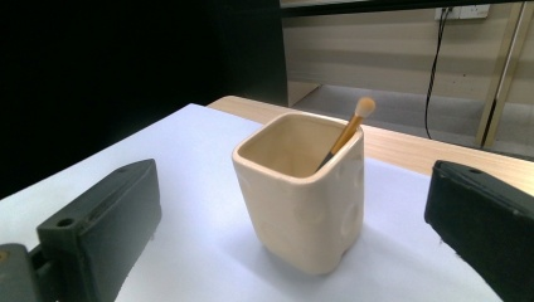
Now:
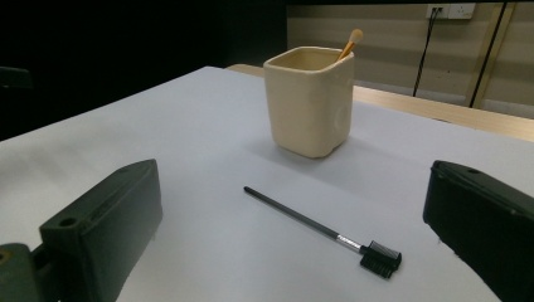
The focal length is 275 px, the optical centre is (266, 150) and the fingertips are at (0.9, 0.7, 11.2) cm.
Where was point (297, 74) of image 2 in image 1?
[279, 181]
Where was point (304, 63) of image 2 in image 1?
[292, 137]
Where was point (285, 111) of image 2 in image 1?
[268, 218]
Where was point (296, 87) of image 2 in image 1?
[279, 196]
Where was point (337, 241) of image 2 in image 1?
out of view
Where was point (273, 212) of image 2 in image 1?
out of view
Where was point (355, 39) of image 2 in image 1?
[364, 112]
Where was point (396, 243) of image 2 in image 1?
out of view
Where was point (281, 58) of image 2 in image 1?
[259, 134]
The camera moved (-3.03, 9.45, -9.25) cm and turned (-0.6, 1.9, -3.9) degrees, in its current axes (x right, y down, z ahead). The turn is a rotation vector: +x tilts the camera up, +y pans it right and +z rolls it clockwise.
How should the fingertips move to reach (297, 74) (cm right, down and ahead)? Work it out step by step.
Match in image 1: (279, 181)
Lens distortion: small
Corrected for the turn = (279, 181) rotated by (0.6, -1.9, 3.9) degrees = (268, 179)
Shift in y = 179 - 74 = 105 px
Pixels from centre = 179 - 150 = 29 px
Depth = (focal length * move down - pixels from centre * move ahead) / shift = (275 * 9.45 - 29 * (-9.25)) / 105 = (2598.75 - (-268.25)) / 105 = 2867 / 105 = 27.3 cm
Right of the camera = (x - centre x) * depth / focal length = (297 - 266) * 27.3 / 275 = 3.1 cm
Down from the camera = (y - centre y) * depth / focal length = (74 - 150) * 27.3 / 275 = -7.5 cm
Offset = (right, down, depth) - fingertips = (3.1, -7.5, 27.3) - (0.9, 0.7, 11.2) = (2.2, -8.2, 16.1) cm
Between the fingers? no
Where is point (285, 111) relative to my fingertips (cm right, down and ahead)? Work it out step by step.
Match in image 1: (268, 218)
Lens distortion: small
Corrected for the turn = (268, 218) rotated by (0.6, -1.9, 3.9) degrees = (254, 215)
Shift in y = 215 - 111 = 104 px
Pixels from centre = 215 - 150 = 65 px
Depth = (focal length * move down - pixels from centre * move ahead) / shift = (275 * 9.45 - 65 * (-9.25)) / 104 = (2598.75 - (-601.25)) / 104 = 3200 / 104 = 30.8 cm
Right of the camera = (x - centre x) * depth / focal length = (285 - 266) * 30.8 / 275 = 2.1 cm
Down from the camera = (y - centre y) * depth / focal length = (111 - 150) * 30.8 / 275 = -4.4 cm
Offset = (right, down, depth) - fingertips = (2.1, -4.4, 30.8) - (0.9, 0.7, 11.2) = (1.2, -5.1, 19.6) cm
Between the fingers? no
